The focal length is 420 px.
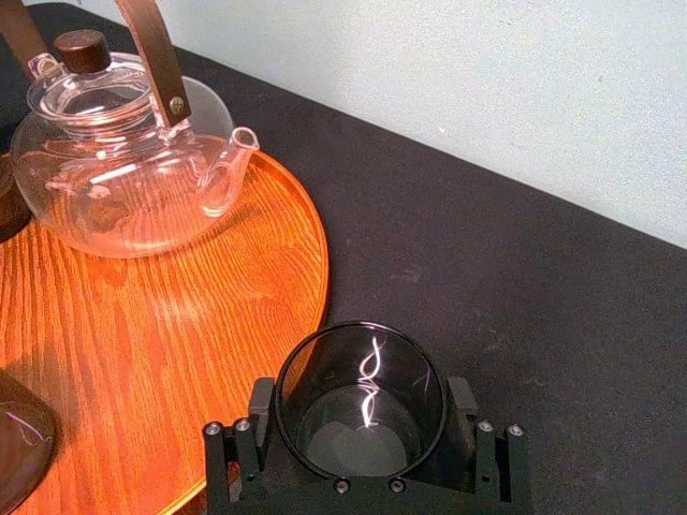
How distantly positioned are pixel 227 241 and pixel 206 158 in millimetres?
62

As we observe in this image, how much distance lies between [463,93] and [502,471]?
0.921 ft

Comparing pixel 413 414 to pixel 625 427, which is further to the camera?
pixel 625 427

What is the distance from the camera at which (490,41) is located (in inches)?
11.54

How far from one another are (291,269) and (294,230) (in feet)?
0.126

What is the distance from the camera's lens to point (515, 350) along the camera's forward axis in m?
0.241

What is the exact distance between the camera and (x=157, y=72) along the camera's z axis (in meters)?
0.215

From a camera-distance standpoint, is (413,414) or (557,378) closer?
(413,414)

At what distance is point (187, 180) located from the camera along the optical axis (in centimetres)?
25.6

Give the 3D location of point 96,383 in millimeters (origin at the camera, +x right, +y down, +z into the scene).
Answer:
(-136, 65, 228)

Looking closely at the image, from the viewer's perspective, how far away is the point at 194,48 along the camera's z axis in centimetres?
52.4

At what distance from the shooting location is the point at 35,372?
0.233 m

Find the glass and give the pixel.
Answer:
[360, 398]

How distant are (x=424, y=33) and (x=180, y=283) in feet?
0.839

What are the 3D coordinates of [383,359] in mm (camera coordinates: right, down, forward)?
(17, 44, 192)

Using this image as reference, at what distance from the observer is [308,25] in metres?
0.386

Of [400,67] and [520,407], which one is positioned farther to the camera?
[400,67]

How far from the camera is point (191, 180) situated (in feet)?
0.844
